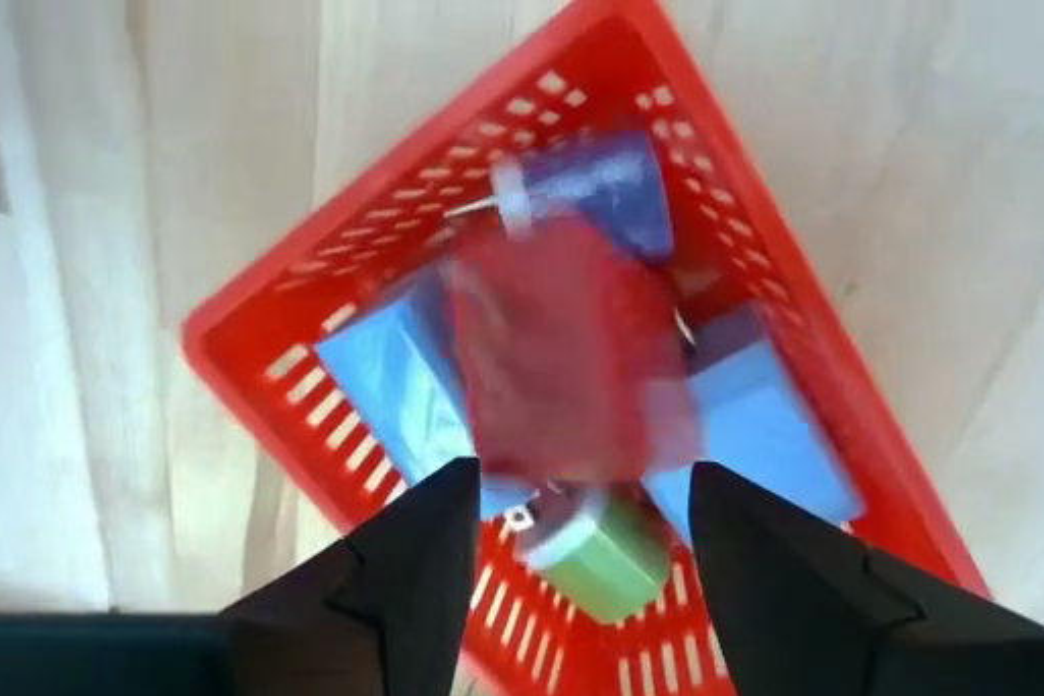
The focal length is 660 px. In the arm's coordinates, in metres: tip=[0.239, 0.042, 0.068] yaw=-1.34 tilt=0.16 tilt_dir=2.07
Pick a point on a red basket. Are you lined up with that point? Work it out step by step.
Red basket: pixel (273, 336)
Spot straight below the gripper: (587, 447)
Error right in the picture ≈ -0.072 m
Error up in the picture ≈ 0.012 m
Picture right, in the arm's axes = (cos(yaw), sin(yaw)) = (cos(-1.34), sin(-1.34)) = (0.229, -0.973)
Picture up, in the arm's axes = (-sin(yaw), cos(yaw)) = (0.973, 0.229)
Move = error right × picture right + error up × picture up = -0.072 × (0.229, -0.973) + 0.012 × (0.973, 0.229) = (-0.005, 0.073) m
Goal = tip + move = (0.239, 0.042) + (-0.005, 0.073) = (0.234, 0.115) m
Length of the move = √((-0.005)² + 0.073²) = 0.073 m
Lined up (within 0.02 m)? 0.073 ≥ 0.02, so no
